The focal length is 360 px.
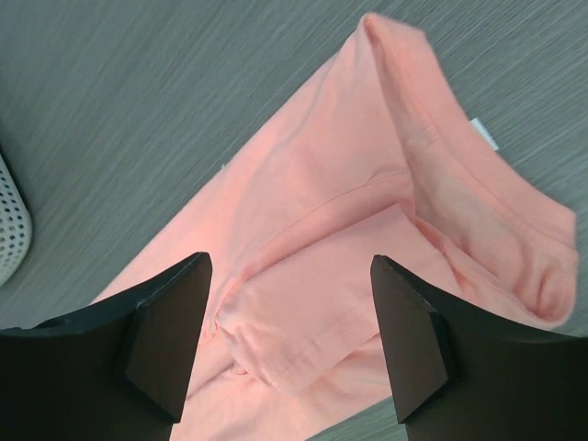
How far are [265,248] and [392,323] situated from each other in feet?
0.65

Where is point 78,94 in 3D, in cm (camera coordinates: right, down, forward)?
(-24.1, -14.0, 39.6)

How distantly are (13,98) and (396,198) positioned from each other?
1.608ft

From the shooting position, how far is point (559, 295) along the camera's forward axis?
0.728 feet

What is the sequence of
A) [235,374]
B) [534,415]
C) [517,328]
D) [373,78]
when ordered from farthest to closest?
[235,374] → [373,78] → [517,328] → [534,415]

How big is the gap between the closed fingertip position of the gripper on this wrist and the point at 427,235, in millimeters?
139

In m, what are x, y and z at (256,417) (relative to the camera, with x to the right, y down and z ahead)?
(-0.036, 0.185, 0.334)

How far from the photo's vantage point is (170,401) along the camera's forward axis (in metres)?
0.10

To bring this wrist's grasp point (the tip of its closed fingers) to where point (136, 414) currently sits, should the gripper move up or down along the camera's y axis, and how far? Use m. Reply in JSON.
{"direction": "down", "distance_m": 0.028}

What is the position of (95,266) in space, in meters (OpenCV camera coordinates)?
(-0.234, 0.055, 0.417)

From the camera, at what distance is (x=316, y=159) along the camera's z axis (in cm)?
27.6

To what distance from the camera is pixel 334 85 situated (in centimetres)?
26.1

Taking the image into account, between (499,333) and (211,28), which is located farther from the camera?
(211,28)

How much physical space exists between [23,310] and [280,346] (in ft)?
1.35

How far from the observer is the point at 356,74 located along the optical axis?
25.1cm

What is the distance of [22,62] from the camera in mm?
433

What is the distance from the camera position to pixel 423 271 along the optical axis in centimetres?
25.1

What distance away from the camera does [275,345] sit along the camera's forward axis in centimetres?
31.1

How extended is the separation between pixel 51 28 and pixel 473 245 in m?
0.49

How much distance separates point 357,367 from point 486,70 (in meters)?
0.23

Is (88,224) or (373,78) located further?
(88,224)

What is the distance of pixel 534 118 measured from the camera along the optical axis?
21.7 centimetres

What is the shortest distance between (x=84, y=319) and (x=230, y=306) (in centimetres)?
25.7

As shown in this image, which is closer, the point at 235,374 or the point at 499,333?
the point at 499,333

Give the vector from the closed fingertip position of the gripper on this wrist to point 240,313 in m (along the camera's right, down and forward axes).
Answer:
(-0.046, 0.065, 0.168)

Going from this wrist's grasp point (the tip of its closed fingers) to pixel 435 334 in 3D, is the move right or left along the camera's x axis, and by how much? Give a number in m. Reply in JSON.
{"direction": "right", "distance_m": 0.035}

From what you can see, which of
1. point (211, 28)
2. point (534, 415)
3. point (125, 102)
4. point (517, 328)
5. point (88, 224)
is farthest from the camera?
point (88, 224)
